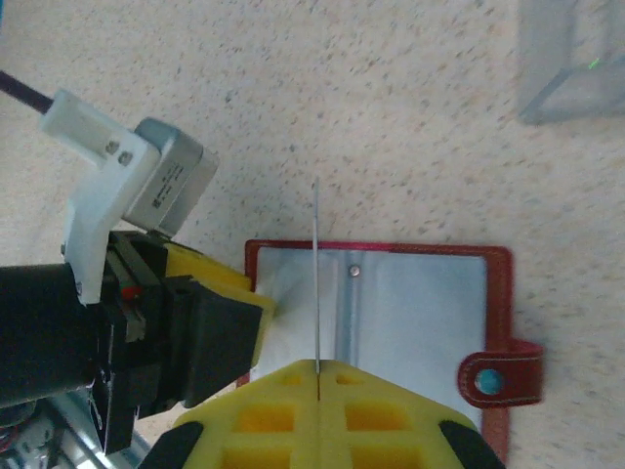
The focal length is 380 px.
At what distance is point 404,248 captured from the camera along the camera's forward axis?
198 mm

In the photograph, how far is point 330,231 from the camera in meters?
0.22

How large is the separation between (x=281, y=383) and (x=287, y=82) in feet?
0.69

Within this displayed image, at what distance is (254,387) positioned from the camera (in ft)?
0.25

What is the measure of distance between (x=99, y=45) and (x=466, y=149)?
0.37m

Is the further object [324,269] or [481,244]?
[324,269]

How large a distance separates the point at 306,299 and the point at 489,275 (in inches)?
4.07

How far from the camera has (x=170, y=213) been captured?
0.16m

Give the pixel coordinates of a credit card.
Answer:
[316, 273]

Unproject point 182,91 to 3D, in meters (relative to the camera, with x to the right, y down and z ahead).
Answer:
(-0.104, -0.116, 0.299)

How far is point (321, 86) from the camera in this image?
0.23m

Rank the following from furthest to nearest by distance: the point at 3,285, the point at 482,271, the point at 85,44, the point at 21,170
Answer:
the point at 21,170
the point at 85,44
the point at 482,271
the point at 3,285

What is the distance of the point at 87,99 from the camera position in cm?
37.6

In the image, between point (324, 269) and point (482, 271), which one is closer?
point (482, 271)

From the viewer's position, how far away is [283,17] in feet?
0.81

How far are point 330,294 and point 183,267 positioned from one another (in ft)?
0.27

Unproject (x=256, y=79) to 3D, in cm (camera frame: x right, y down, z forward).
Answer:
(-3.9, -10.7, 25.8)

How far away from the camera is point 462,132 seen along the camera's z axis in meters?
0.18
